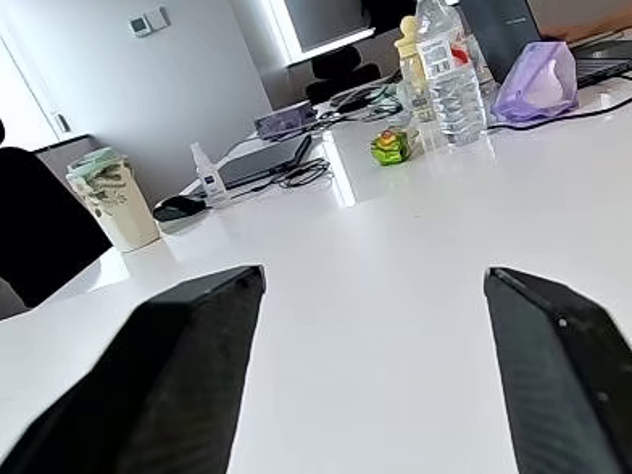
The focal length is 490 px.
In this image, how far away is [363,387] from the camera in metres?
0.280

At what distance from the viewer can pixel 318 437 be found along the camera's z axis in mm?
258

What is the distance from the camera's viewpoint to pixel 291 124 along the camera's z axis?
1514 mm

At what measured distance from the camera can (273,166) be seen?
3.289 feet

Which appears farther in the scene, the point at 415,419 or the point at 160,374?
the point at 415,419

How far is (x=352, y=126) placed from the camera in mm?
1181

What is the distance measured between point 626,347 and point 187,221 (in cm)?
87.3

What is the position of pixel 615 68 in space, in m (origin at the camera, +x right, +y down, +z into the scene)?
(0.488, -0.277, 0.751)

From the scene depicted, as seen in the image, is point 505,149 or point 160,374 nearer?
point 160,374

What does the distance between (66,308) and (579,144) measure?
659 mm

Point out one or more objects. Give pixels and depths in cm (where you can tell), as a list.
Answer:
- purple pouch (534, 83): 65.0 cm
- water bottle (447, 63)
- cup (113, 192): 78.9 cm

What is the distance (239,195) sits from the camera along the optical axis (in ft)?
3.030

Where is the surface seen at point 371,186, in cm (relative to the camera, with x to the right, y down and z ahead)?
(7.8, -7.1, 67.6)

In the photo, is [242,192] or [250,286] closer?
[250,286]

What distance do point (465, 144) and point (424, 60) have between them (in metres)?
0.128

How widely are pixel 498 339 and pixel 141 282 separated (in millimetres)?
620

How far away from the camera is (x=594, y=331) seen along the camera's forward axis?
6.2 centimetres

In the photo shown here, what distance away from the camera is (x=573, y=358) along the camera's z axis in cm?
5.8
